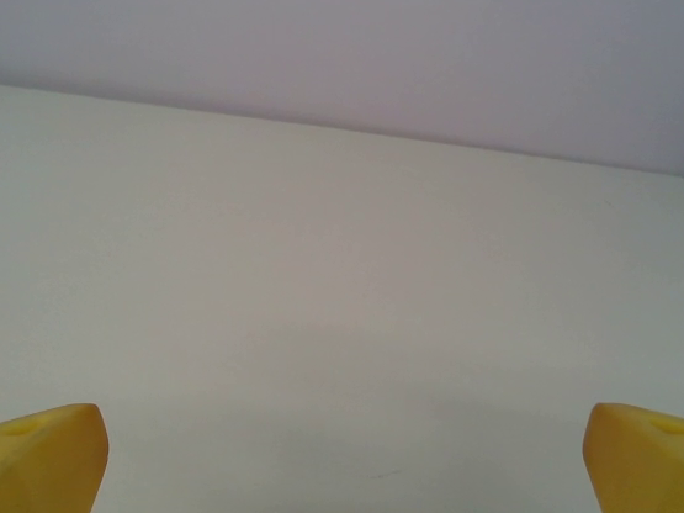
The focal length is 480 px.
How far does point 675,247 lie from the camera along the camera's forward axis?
14.19 inches

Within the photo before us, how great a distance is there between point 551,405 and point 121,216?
30.6cm

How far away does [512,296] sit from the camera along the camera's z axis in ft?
1.01

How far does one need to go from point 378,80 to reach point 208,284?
0.31 metres

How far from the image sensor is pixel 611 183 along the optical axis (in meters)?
0.44

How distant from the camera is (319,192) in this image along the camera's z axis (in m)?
0.39

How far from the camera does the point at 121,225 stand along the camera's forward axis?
34.3 centimetres

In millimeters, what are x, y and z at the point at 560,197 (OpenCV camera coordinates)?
(188, -50, 409)

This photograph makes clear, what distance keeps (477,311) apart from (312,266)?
0.355 ft

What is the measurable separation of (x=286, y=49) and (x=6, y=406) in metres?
0.41

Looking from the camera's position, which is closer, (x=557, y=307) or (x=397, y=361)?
(x=397, y=361)

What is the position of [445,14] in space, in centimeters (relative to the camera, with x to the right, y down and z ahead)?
(10.0, -23.3, 45.2)

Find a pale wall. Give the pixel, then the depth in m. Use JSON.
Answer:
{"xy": [345, 32], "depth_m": 0.480}

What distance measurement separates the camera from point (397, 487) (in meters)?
0.21

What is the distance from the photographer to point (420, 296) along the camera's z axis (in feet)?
0.99

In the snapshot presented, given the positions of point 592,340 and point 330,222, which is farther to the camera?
point 330,222

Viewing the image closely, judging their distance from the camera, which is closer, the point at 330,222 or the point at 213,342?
the point at 213,342

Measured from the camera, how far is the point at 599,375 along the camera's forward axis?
26.1 cm
